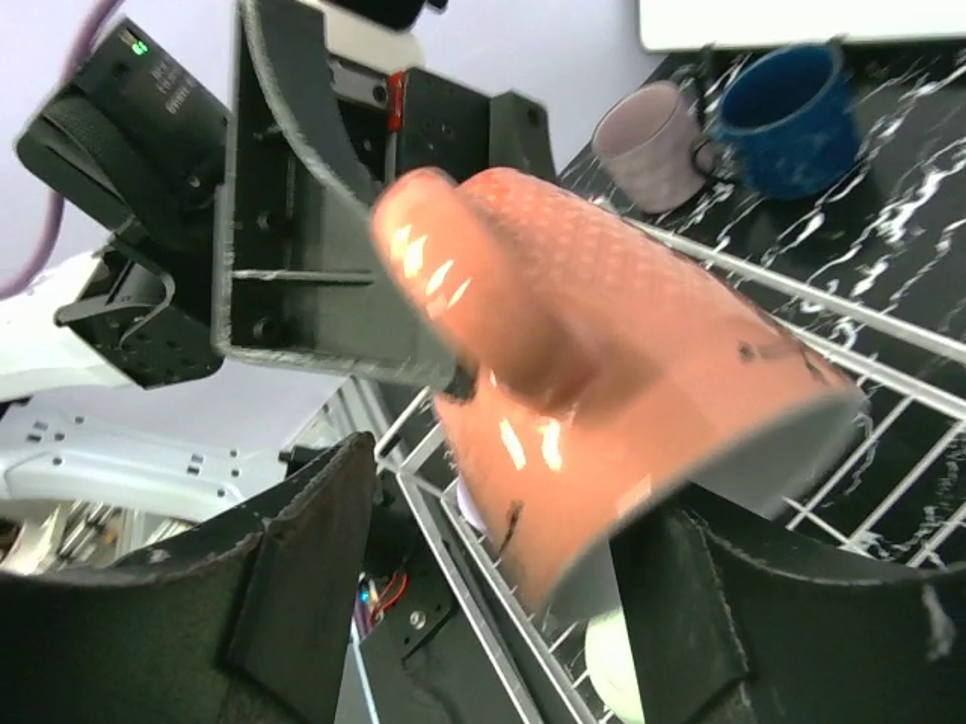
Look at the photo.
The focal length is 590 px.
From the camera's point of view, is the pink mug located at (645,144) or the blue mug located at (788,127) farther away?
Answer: The pink mug.
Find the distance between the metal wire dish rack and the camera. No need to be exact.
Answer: 334mm.
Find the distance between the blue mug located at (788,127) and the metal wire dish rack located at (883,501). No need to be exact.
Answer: 265mm.
